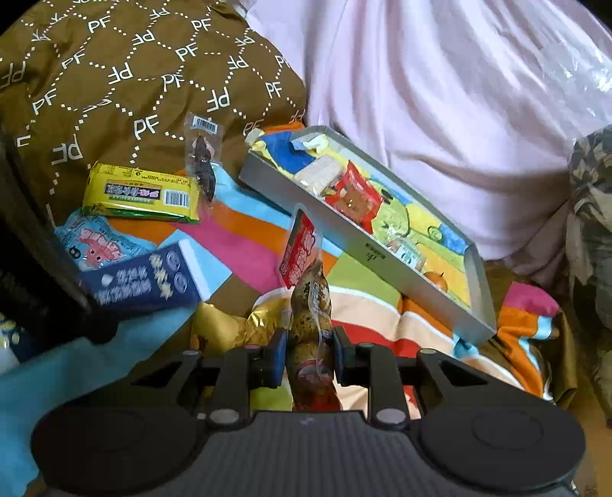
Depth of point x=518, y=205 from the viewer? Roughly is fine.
That's 45 centimeters.

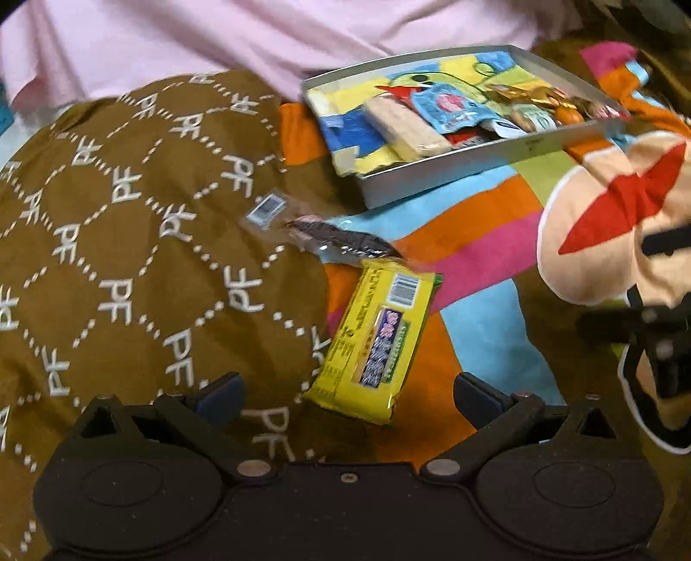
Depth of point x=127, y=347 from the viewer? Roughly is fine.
That's 17 centimeters.

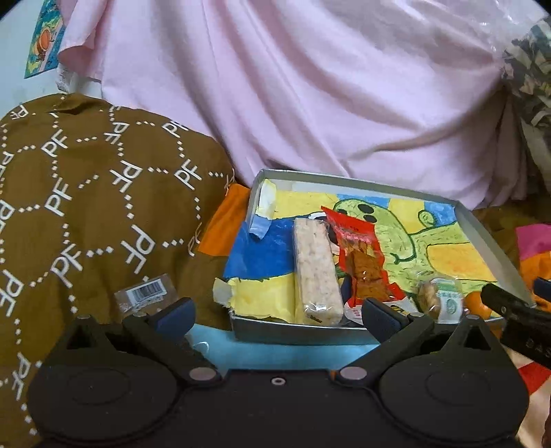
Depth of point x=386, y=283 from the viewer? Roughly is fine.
That's 24 centimeters.

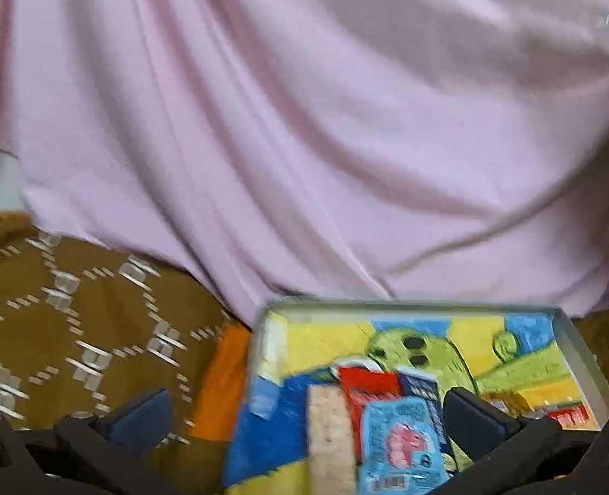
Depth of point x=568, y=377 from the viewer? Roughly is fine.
That's 37 centimeters.

